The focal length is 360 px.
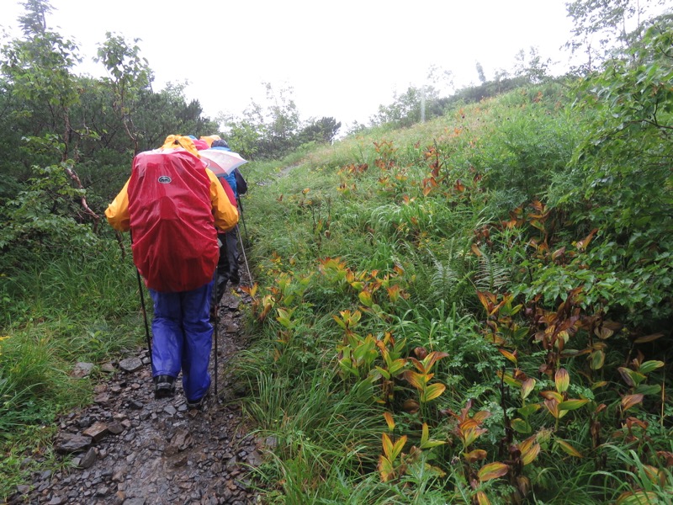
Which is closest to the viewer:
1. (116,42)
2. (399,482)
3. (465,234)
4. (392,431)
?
(399,482)

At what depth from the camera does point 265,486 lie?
238 cm

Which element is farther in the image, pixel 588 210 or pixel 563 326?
pixel 588 210

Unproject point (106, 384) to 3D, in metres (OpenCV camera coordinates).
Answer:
(-2.16, 1.24, 3.42)

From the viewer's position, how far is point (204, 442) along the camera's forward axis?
110 inches

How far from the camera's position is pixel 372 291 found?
3393 mm

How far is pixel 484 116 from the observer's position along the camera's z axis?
8438 mm

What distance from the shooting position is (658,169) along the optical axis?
2.23m

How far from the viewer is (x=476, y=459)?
1.95 meters

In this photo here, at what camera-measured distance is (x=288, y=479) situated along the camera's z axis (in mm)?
2105

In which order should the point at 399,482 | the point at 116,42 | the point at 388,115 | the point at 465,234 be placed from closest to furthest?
1. the point at 399,482
2. the point at 465,234
3. the point at 116,42
4. the point at 388,115

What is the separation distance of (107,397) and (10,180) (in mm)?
3495

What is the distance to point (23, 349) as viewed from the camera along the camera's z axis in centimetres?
322

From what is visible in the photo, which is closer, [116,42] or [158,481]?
[158,481]

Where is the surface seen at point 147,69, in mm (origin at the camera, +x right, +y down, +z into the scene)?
(-2786, -2699, 5363)

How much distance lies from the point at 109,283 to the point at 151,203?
9.45 feet

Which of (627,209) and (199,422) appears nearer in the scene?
(627,209)

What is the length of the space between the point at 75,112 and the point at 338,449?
20.9ft

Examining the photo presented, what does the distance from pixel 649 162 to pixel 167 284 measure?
3.33 meters

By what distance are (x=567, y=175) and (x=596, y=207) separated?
48 cm

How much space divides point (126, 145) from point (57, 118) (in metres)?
1.08

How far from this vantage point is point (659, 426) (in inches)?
75.4

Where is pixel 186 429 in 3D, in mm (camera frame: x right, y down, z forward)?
(-1196, 1410, 2895)
